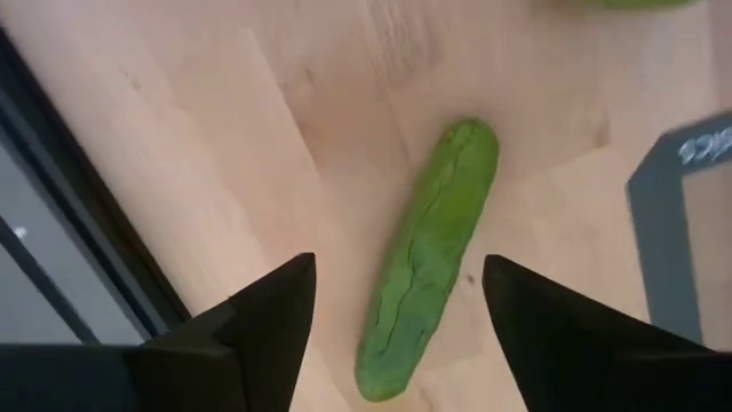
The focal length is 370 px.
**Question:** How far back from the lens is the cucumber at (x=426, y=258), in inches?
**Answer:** about 6.7 in

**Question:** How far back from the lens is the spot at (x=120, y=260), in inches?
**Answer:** about 7.9 in

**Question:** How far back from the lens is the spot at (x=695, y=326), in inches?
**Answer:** about 8.2 in

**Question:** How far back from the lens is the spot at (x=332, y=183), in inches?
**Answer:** about 7.6 in

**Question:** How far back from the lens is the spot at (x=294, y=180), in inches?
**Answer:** about 7.6 in

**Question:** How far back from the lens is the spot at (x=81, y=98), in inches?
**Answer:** about 7.2 in

